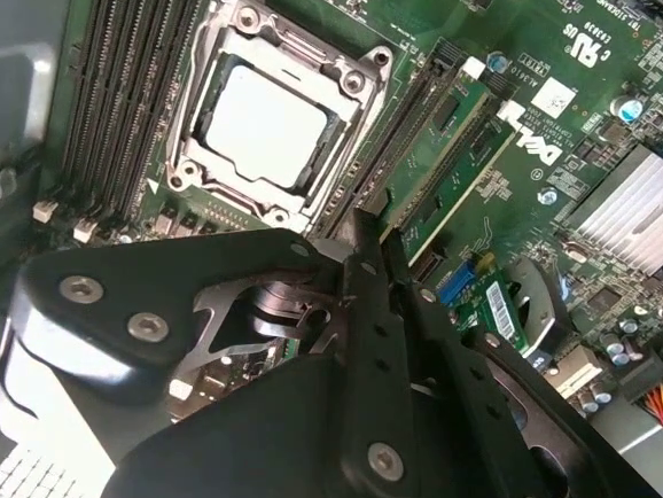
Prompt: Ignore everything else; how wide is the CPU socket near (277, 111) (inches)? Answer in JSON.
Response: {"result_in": 3.0}

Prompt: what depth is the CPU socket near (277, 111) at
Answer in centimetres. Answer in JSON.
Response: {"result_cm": 18.6}

